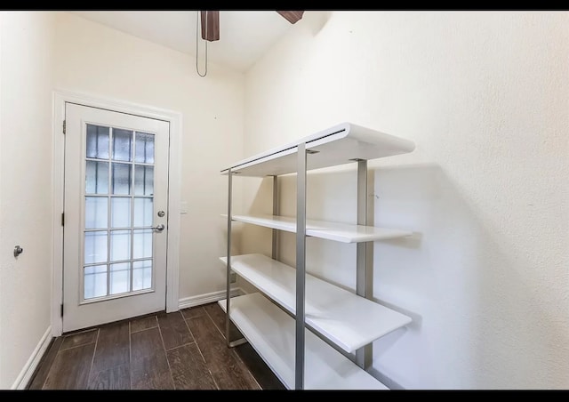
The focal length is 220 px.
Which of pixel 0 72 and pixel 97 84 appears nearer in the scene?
pixel 0 72

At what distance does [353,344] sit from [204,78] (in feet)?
8.91

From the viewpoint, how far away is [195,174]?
2.41m

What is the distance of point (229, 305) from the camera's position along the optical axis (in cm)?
183

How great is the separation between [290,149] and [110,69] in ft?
6.80

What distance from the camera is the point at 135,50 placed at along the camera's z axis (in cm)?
210

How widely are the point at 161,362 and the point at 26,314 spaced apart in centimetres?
88

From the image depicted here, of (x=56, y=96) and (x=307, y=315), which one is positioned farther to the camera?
(x=56, y=96)

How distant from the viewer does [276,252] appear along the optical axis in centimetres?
204

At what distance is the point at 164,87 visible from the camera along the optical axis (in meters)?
2.24

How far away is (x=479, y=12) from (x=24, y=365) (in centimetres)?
297

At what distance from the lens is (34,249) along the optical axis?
1490 mm

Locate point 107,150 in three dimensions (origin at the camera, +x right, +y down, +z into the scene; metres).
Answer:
(-1.61, -0.46, 2.02)

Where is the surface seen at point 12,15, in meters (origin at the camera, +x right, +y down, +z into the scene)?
(-1.43, -0.98, 1.17)

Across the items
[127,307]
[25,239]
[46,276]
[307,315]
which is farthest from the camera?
[127,307]

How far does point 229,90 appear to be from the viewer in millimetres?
2596

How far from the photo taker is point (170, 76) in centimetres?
226

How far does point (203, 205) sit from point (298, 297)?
5.88 feet

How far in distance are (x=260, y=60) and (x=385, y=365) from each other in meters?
2.79

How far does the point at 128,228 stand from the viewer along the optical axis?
6.93 ft

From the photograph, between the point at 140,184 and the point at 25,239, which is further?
the point at 140,184

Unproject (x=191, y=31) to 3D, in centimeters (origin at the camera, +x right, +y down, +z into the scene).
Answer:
(-84, -154, 203)

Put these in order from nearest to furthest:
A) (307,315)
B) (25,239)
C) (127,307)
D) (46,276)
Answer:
(307,315)
(25,239)
(46,276)
(127,307)
